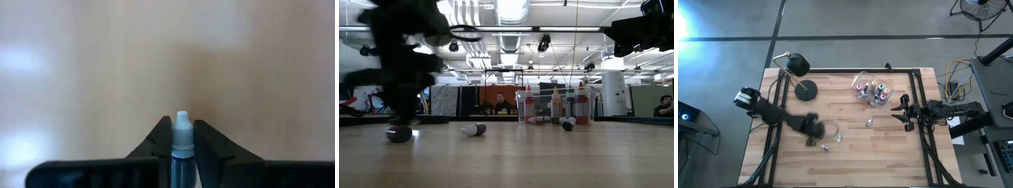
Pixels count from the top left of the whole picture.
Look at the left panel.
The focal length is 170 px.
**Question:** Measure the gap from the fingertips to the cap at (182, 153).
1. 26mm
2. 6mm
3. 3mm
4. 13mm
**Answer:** 1

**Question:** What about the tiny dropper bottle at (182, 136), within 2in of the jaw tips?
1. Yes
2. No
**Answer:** 1

